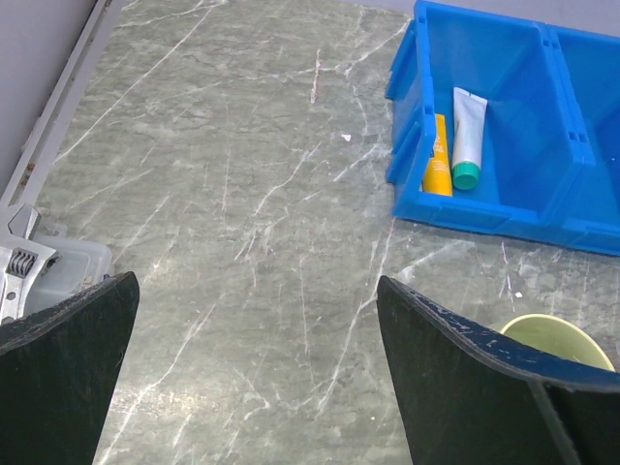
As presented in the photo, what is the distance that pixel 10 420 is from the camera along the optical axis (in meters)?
0.07

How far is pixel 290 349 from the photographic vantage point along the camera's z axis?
1.266ft

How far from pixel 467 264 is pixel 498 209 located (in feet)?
0.22

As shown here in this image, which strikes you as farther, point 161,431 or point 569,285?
point 569,285

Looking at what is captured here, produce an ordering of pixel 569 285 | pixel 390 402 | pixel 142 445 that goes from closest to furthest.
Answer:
pixel 142 445, pixel 390 402, pixel 569 285

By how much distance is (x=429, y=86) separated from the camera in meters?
0.42

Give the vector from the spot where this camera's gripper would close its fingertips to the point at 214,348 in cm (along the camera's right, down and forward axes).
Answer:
(-6.8, 8.7, 22.5)

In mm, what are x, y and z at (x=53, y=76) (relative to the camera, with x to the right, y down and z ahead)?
(-336, -206, 518)

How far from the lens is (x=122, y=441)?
1.066 feet

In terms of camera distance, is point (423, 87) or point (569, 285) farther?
point (569, 285)

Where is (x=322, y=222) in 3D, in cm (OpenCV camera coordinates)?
(1.2, -1.1, 45.6)

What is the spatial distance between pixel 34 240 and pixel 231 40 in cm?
37.5

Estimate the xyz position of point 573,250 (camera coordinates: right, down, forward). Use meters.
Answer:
(0.297, 0.020, 0.498)

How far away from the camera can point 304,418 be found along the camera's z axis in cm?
36.0

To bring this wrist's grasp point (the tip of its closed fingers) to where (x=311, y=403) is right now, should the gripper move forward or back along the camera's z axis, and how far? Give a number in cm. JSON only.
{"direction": "forward", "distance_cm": 21.9}

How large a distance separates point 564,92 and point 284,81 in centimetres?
31.3

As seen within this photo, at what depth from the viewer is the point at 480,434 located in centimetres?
7.8

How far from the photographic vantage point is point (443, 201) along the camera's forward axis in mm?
428

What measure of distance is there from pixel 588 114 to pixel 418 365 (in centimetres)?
62.8

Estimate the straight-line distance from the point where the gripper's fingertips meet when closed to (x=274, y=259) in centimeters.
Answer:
27.8

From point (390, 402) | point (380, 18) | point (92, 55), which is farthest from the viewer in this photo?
point (380, 18)

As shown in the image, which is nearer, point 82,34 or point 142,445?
point 142,445

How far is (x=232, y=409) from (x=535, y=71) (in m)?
0.48

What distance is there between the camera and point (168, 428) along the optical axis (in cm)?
33.6

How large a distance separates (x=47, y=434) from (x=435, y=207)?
1.282 feet

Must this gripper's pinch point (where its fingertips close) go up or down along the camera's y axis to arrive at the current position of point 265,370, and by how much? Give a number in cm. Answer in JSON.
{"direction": "down", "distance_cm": 10.6}

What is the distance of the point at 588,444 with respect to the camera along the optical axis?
0.06m
